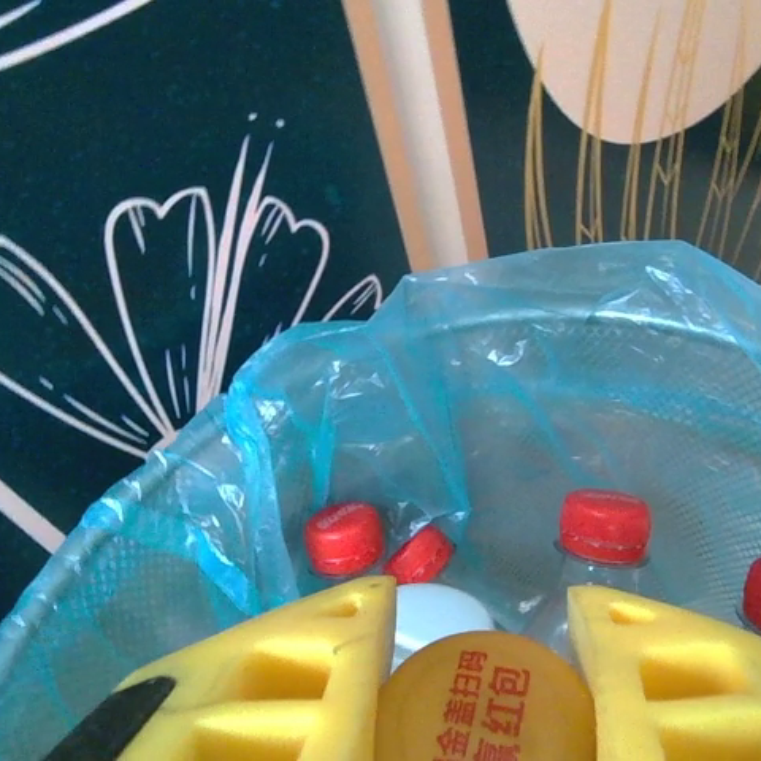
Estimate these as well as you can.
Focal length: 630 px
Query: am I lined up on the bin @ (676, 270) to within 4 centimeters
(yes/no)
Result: No.
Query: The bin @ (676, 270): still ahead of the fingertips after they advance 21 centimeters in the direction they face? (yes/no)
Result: No.
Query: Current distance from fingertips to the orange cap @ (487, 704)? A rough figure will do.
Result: Roughly 2 centimeters.
